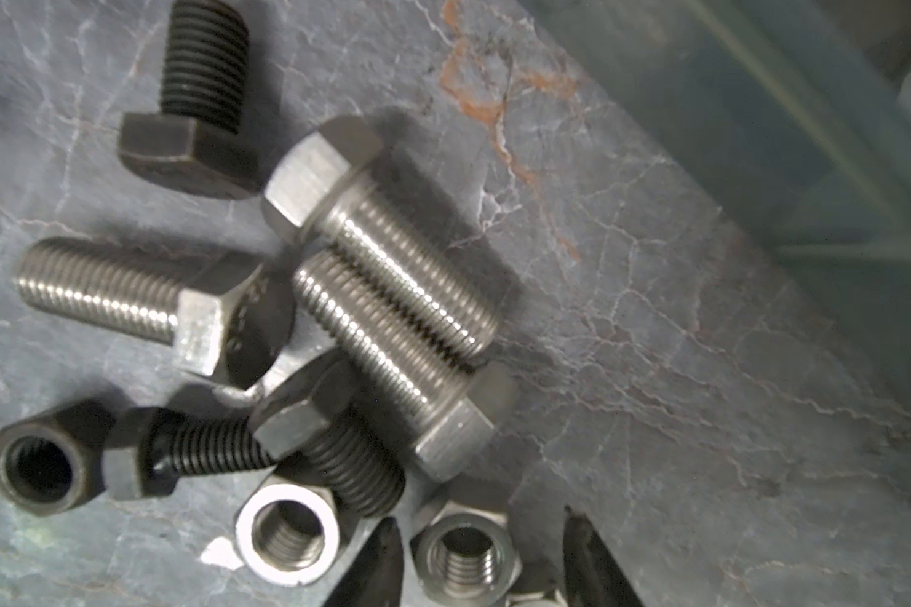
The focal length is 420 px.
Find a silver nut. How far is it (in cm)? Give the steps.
Position in the image: (464, 548)
Edge pixels: (413, 555), (509, 534)
Size in pixels = sqrt((509 - 413)^2 + (555 - 534)^2) = 98 px
Actual size: about 2.3 cm
Distance from the camera = focal length * actual size / size in pixels = 420 * 2.3 / 98 = 9.9 cm
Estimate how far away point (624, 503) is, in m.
0.11
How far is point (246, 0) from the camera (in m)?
0.09
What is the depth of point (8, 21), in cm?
9.0
